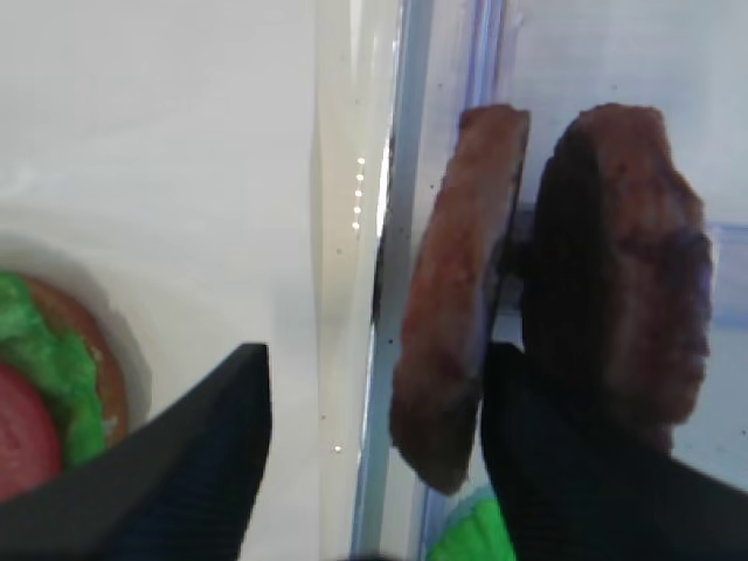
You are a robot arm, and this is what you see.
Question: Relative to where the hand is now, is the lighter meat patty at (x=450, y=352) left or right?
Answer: Looks like right.

